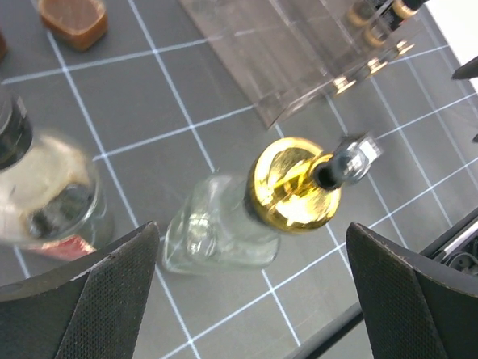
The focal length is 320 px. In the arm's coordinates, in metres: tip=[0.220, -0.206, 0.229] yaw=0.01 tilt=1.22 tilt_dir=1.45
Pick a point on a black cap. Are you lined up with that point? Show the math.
Black cap: at (14, 127)
Going straight down, the gripper lands at: (251, 230)
Gap right in the image ~ -0.090 m
Gap up in the image ~ 0.021 m
Image right, in the arm's axes = (cos(yaw), sin(yaw)) = (cos(0.01), sin(0.01)) = (1.000, 0.010)
Image up, in the arm's axes = (-sin(yaw), cos(yaw)) = (-0.010, 1.000)
Move = gap right * image right + gap up * image up = -0.090 * (1.000, 0.010) + 0.021 * (-0.010, 1.000) = (-0.090, 0.020) m
New position = tip + move = (0.220, -0.206) + (-0.090, 0.020) = (0.130, -0.186) m
Distance to move = sqrt((-0.090)**2 + 0.020**2) = 0.092 m
Lined up (within 0.02 m)? 0.092 >= 0.02, so no
